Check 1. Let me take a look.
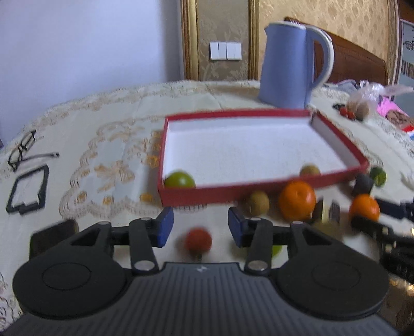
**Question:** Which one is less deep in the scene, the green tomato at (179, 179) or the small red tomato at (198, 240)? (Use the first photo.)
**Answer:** small red tomato

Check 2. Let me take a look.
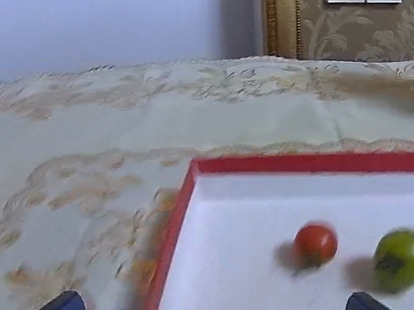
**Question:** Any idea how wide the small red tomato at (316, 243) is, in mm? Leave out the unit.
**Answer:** 26

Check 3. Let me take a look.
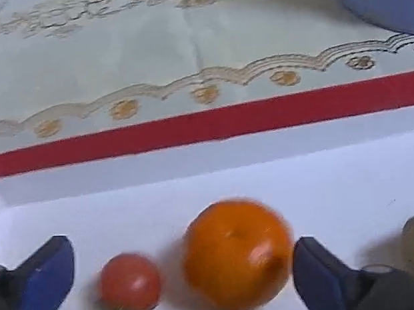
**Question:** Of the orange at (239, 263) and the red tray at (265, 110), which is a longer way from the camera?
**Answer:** red tray

